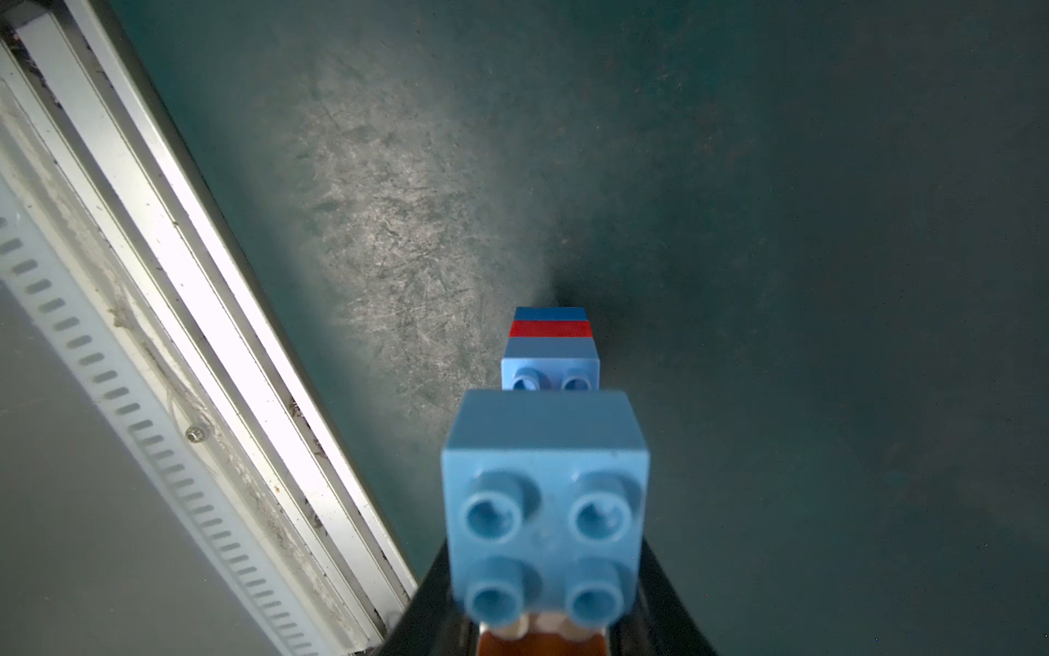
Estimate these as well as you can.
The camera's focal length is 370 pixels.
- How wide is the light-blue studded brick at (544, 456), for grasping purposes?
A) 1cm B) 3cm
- B
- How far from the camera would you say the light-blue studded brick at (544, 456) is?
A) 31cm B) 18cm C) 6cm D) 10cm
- C
